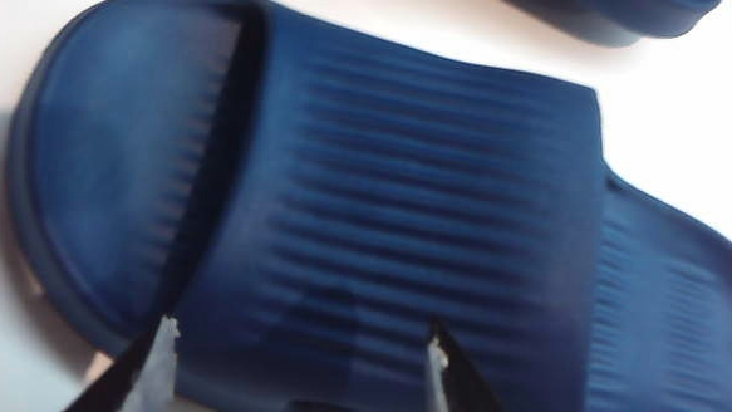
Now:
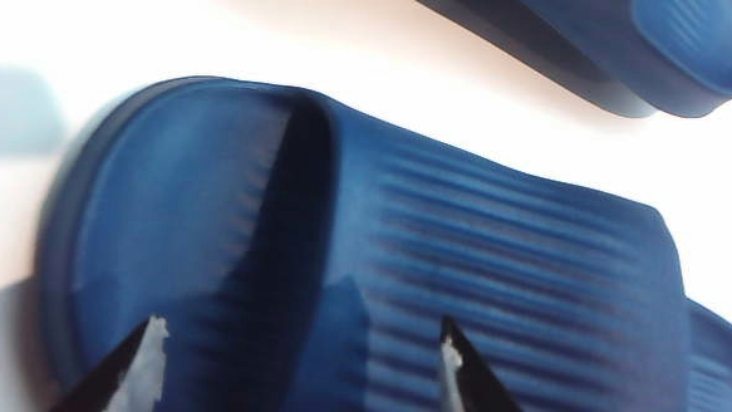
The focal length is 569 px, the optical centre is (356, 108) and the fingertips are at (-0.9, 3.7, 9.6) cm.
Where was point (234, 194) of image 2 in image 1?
[188, 98]
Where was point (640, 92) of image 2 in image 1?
[610, 14]
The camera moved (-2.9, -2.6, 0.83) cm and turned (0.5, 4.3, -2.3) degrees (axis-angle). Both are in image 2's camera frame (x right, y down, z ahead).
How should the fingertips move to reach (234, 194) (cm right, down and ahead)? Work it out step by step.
Same point in image 1: (188, 98)
Lens distortion: small
Without the rotation = (188, 98) rotated by (-0.5, -4.3, 2.3) degrees = (141, 95)
Disparity in y = 95 - 194 = -99 px
Pixels from centre = 95 - 108 = -13 px
Depth = (focal length * move down - pixels from centre * move ahead) / disparity = (569 * (-2.6) - (-13) * 0.83) / (-99) = (-1479.4 - (-10.79)) / (-99) = -1468.61 / (-99) = 14.8 cm
Right of the camera = (x - centre x) * depth / focal length = (234 - 356) * 14.8 / 569 = -3.2 cm
Down from the camera = (y - centre y) * depth / focal length = (194 - 108) * 14.8 / 569 = 2.2 cm
Offset = (right, down, depth) - fingertips = (-3.2, 2.2, 14.8) - (-0.9, 3.7, 9.6) = (-2.3, -1.5, 5.2) cm
Between the fingers? no
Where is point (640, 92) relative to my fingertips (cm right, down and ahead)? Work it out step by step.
Same point in image 1: (610, 14)
Lens distortion: small
Without the rotation = (610, 14) rotated by (-0.5, -4.3, 2.3) degrees = (563, 31)
Disparity in x = 563 - 640 = -77 px
Pixels from centre = 563 - 356 = 207 px
Depth = (focal length * move right - pixels from centre * move ahead) / disparity = (569 * (-2.9) - 207 * 0.83) / (-77) = (-1650.1 - 171.81) / (-77) = -1821.91 / (-77) = 23.7 cm
Right of the camera = (x - centre x) * depth / focal length = (640 - 356) * 23.7 / 569 = 11.8 cm
Down from the camera = (y - centre y) * depth / focal length = (92 - 108) * 23.7 / 569 = -0.7 cm
Offset = (right, down, depth) - fingertips = (11.8, -0.7, 23.7) - (-0.9, 3.7, 9.6) = (12.7, -4.4, 14.1) cm
Between the fingers? no
